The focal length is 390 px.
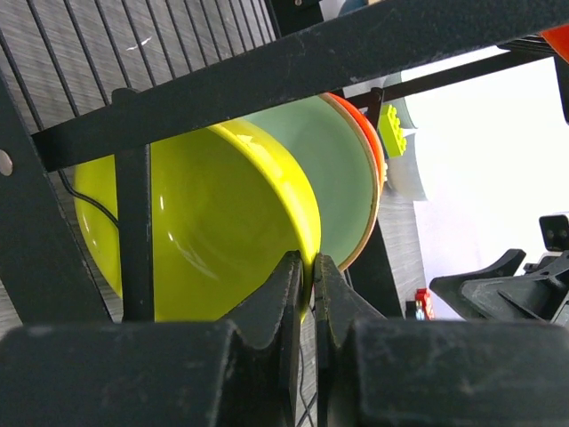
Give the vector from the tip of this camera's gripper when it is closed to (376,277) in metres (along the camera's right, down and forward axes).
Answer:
(0.085, 0.047, 0.235)

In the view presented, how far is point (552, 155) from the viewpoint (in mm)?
693

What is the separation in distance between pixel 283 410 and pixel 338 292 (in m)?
0.040

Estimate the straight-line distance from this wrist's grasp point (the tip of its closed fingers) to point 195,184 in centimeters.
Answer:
6.9

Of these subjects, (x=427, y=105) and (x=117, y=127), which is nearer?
(x=117, y=127)

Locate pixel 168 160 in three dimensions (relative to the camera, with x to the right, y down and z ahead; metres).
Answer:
(-0.051, -0.024, 0.175)

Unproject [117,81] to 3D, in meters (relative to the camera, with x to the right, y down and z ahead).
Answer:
(-0.093, -0.074, 0.222)

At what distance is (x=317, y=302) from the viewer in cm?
9.6

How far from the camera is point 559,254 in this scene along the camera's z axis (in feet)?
1.253

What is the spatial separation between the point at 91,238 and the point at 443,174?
75.6 cm

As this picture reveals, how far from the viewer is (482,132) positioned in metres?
0.758

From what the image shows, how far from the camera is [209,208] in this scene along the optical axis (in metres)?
0.190

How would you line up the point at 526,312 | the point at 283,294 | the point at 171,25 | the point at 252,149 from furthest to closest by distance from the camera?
the point at 526,312 > the point at 171,25 > the point at 252,149 > the point at 283,294

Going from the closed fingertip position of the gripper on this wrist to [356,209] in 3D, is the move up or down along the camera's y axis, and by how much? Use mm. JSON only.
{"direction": "up", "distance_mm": 21}

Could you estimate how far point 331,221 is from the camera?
0.695 feet

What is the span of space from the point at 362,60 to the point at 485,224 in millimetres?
790

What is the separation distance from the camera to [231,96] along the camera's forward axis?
83mm

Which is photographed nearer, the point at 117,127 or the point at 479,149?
the point at 117,127

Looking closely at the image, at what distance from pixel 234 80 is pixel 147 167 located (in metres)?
0.039

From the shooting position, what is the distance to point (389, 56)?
0.215 ft

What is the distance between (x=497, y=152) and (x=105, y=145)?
0.802 metres

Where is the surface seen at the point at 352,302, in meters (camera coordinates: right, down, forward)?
(0.017, 0.022, 0.092)

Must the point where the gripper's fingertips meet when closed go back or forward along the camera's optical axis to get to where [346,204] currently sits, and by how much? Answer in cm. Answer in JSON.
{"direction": "forward", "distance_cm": 5.9}

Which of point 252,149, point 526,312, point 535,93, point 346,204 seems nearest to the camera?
point 252,149

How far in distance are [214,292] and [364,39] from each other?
0.157 metres

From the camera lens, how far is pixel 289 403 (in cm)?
6.3
